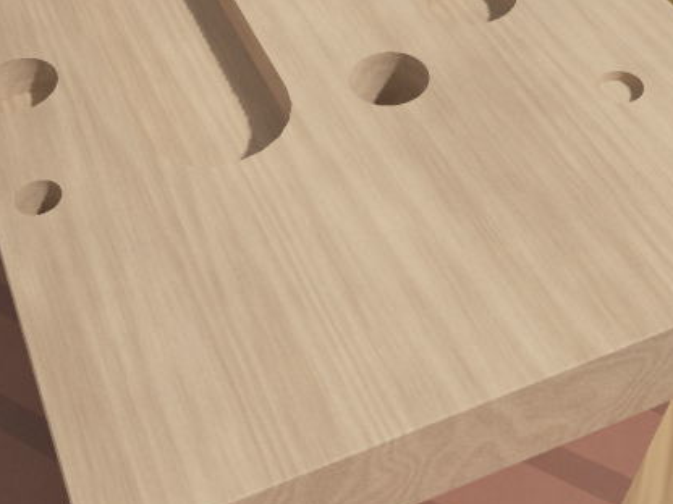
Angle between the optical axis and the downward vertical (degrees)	40
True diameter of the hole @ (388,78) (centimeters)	2
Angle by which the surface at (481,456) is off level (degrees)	90
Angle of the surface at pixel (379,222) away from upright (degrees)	90
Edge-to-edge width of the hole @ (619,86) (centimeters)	1
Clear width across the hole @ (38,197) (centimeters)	1
